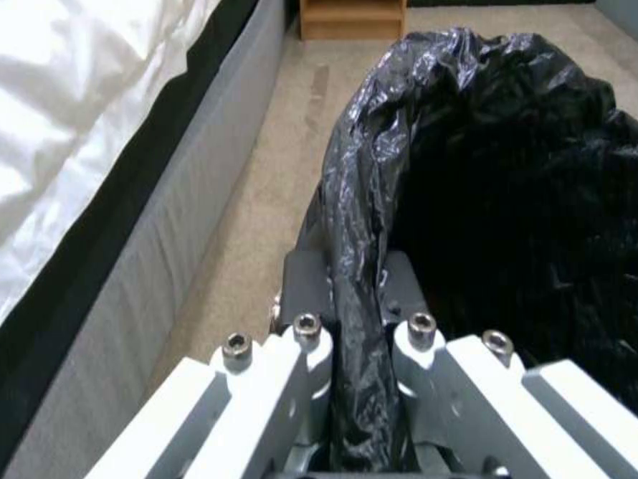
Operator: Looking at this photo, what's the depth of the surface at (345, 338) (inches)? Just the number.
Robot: 3.7
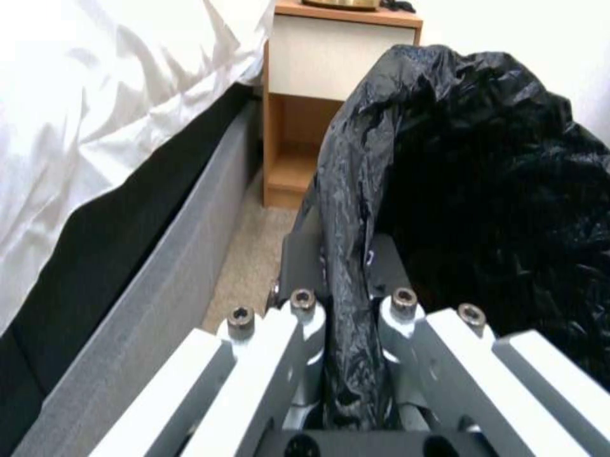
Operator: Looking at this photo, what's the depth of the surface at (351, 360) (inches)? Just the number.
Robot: 3.4
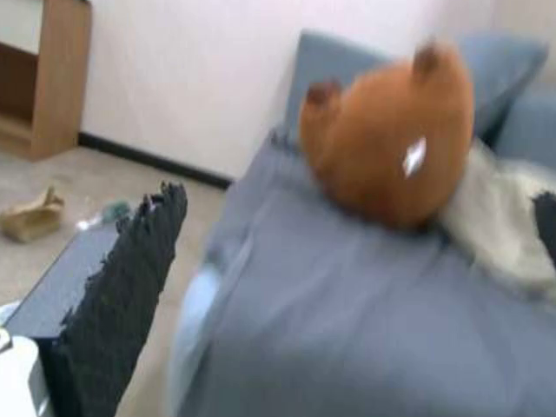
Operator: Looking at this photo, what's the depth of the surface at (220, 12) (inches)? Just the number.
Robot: 69.4
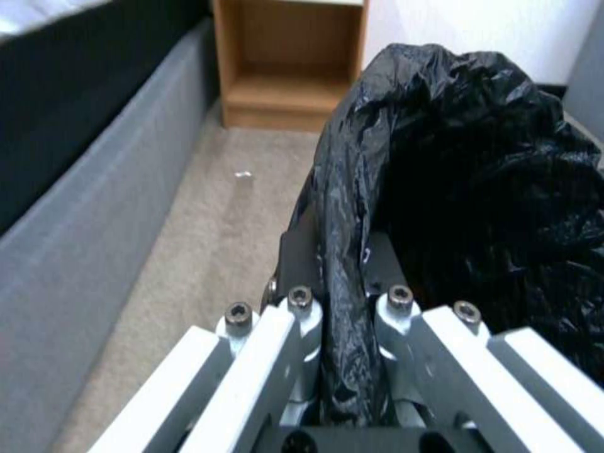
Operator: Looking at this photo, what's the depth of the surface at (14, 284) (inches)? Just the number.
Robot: 12.7
